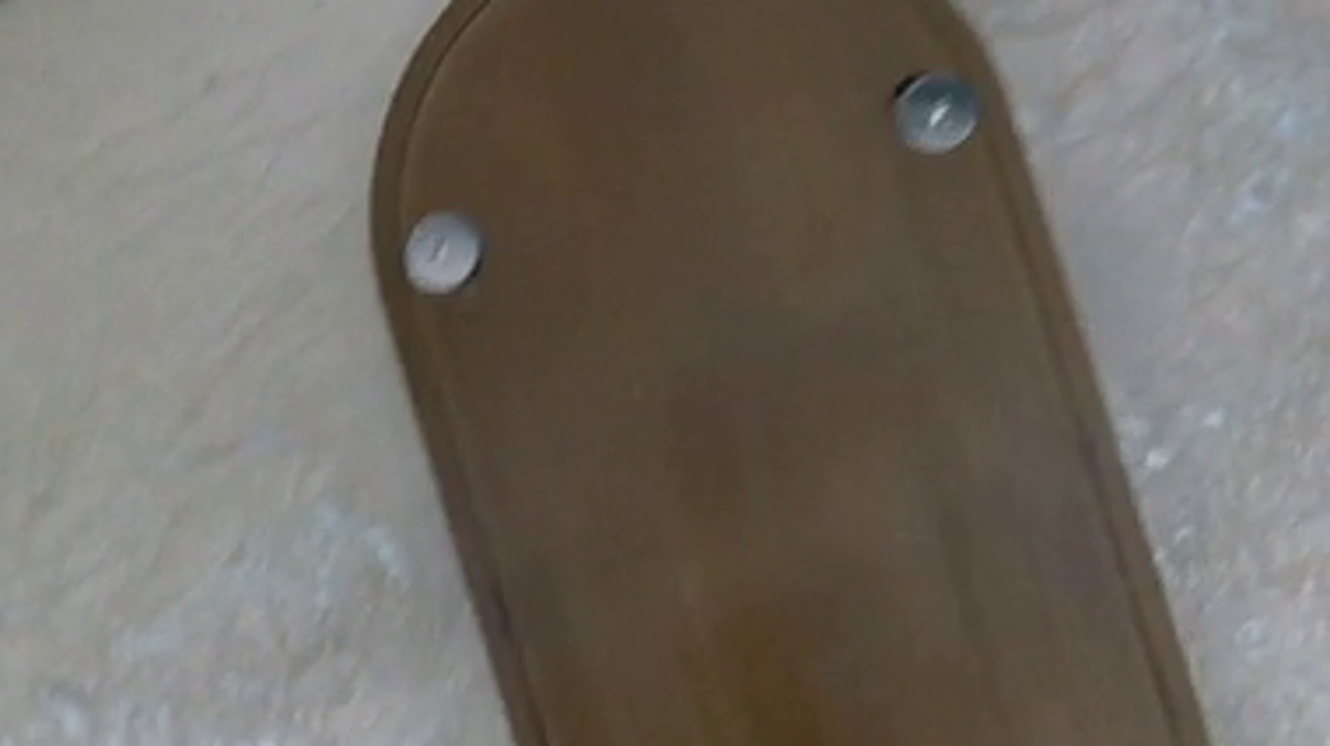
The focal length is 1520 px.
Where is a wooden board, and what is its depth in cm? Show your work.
Position in the image: (831, 639)
Endpoints: (513, 720), (1135, 528)
Apparent size = √((1135 − 513)² + (720 − 528)²) = 651 px
True size ≈ 9.9 cm
Distance from the camera = focal length × true size / apparent size = 1520 × 9.9 / 651 = 23.1 cm
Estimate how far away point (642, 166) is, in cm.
23.3
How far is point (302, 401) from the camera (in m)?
0.27
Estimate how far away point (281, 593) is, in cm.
26.5
